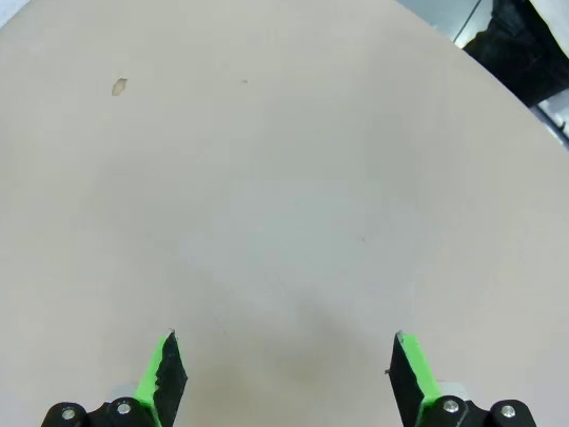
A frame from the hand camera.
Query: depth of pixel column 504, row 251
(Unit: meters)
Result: 0.281 meters
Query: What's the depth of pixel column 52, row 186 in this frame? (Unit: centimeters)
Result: 24.0 centimeters
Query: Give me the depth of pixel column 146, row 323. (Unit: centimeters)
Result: 23.1 centimeters
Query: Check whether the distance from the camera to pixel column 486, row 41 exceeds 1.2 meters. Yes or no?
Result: no
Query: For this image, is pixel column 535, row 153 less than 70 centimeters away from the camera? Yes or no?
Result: yes
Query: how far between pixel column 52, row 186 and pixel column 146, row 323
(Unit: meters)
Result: 0.121 meters
